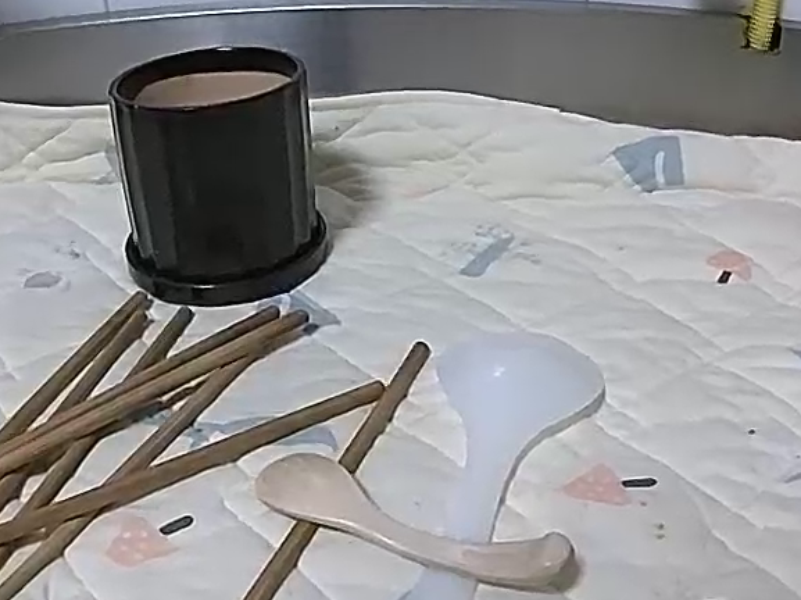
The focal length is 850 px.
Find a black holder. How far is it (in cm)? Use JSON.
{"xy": [211, 125], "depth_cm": 39.1}
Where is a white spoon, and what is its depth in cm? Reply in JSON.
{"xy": [512, 388], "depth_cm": 37.1}
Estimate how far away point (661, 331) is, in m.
0.397
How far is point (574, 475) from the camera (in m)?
0.322
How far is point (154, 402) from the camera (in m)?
0.382
